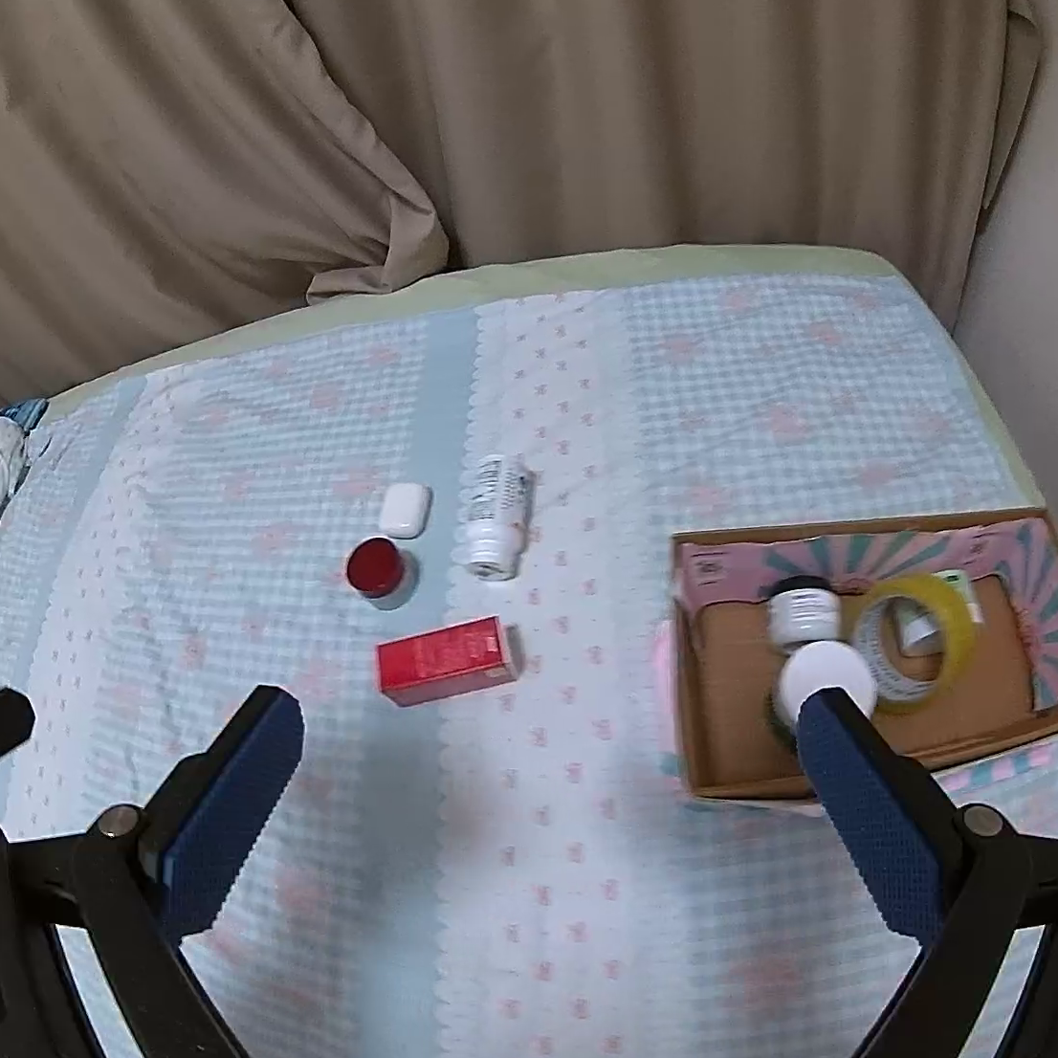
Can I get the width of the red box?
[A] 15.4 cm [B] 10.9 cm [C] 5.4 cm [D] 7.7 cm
C

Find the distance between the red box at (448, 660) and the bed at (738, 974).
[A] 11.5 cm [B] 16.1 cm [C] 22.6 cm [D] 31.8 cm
D

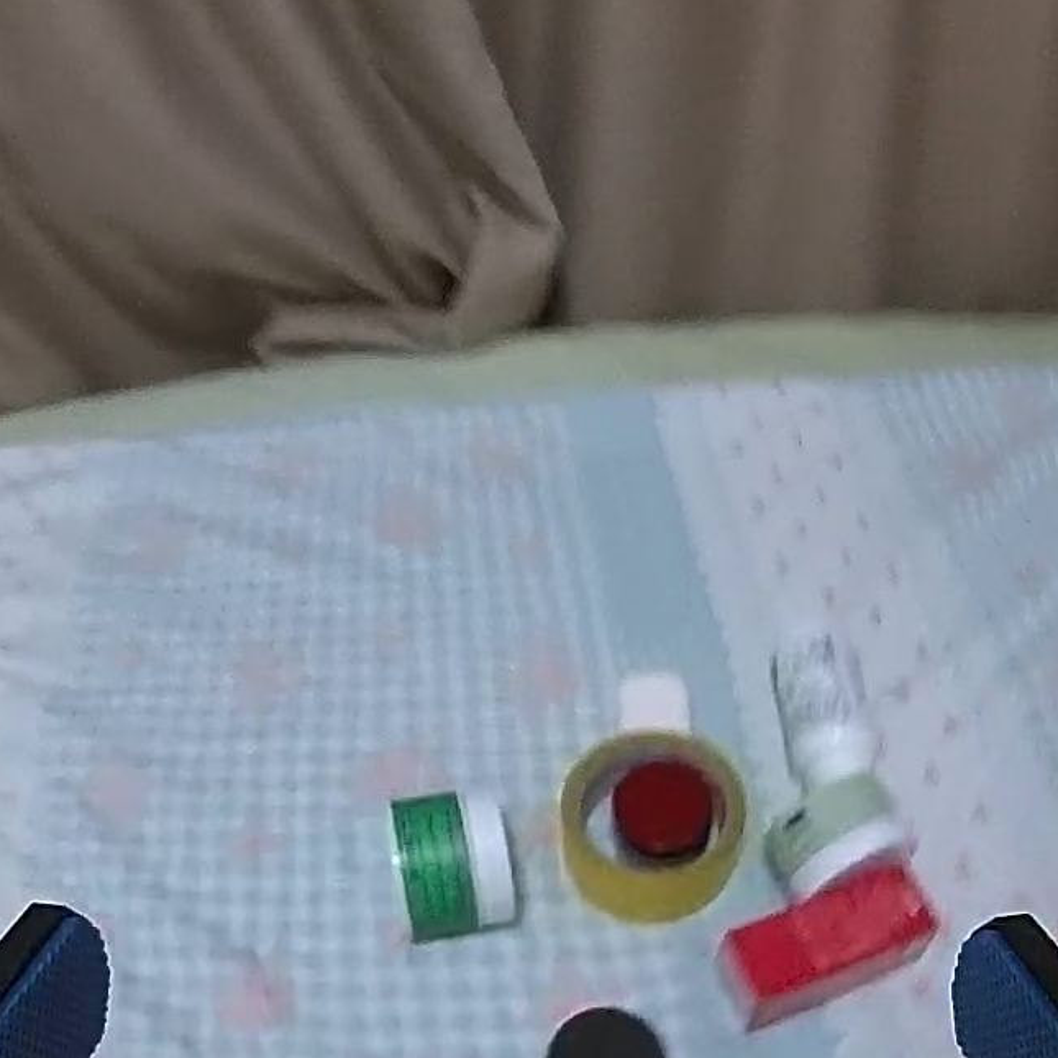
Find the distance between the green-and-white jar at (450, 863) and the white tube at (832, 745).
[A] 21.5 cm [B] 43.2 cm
A

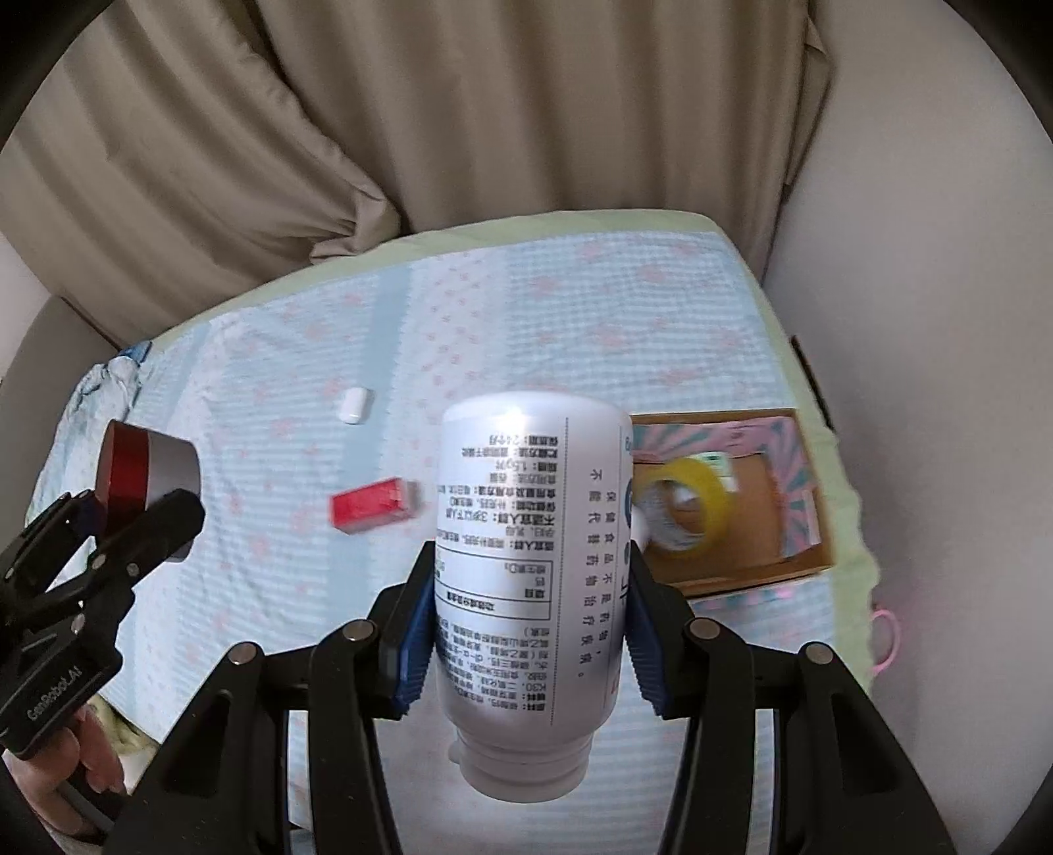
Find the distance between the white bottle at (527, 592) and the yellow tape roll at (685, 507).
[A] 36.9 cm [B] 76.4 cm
A

